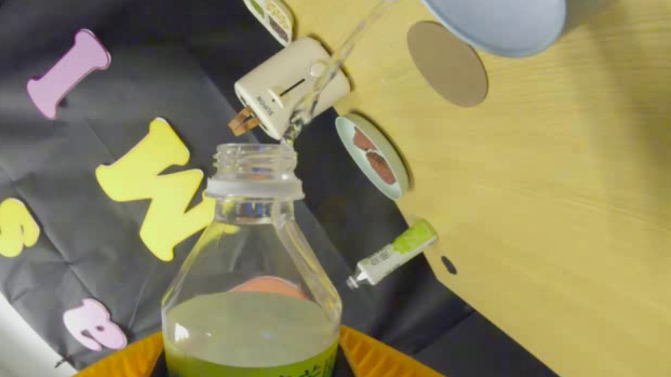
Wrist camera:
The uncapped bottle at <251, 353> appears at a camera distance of 0.080 m.
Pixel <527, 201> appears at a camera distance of 0.360 m.
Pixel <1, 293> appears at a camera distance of 0.815 m.
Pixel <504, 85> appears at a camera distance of 0.283 m.
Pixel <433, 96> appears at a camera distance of 0.396 m.
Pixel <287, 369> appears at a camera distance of 0.084 m.
